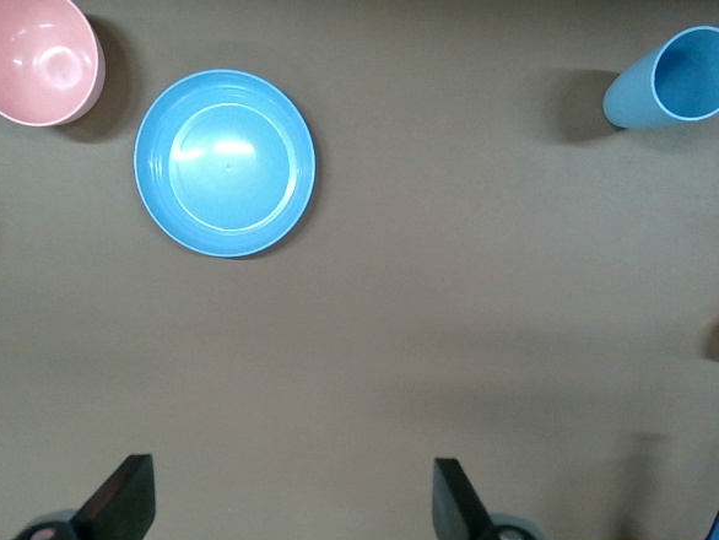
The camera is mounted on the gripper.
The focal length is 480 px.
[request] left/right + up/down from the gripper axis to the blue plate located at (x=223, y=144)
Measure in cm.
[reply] left 10.3, then up 18.5
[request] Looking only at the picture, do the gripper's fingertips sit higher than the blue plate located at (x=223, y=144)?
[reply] no
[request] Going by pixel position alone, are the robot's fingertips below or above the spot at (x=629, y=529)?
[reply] above
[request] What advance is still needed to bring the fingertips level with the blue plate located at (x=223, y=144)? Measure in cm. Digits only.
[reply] 38.7
